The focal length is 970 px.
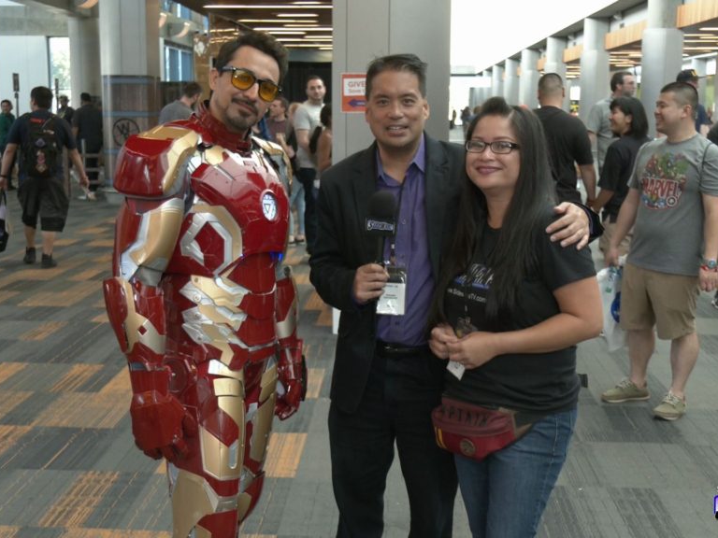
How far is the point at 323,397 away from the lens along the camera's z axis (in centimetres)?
526

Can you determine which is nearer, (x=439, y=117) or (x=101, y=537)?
(x=101, y=537)

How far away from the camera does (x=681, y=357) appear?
488 centimetres

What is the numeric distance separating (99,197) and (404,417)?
1502 centimetres

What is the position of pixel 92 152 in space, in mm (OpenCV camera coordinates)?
(-4778, -2083, 17305)

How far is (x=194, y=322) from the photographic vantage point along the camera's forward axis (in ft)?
7.88

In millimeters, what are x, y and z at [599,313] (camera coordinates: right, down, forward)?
(558, 103, 2267)

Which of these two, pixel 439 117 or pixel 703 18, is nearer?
pixel 439 117

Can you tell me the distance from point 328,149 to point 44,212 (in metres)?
2.76

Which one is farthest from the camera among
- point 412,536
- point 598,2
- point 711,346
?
point 598,2

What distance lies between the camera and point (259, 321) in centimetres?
249

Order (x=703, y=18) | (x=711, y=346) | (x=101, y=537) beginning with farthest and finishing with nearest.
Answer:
(x=703, y=18), (x=711, y=346), (x=101, y=537)

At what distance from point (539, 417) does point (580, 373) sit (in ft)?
11.8

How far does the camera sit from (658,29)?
2164cm

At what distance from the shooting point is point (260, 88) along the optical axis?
2466 millimetres

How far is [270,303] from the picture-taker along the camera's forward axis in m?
2.53

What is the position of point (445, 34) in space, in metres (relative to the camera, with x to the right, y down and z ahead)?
(0.58, -1.59, 6.60)

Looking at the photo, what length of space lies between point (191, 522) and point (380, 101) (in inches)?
46.5

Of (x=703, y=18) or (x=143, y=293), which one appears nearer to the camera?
(x=143, y=293)

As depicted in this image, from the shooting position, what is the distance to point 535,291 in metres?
2.25

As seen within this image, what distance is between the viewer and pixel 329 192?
2.69 meters

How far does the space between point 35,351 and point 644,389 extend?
3.73 meters

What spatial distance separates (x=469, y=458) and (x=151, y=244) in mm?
913
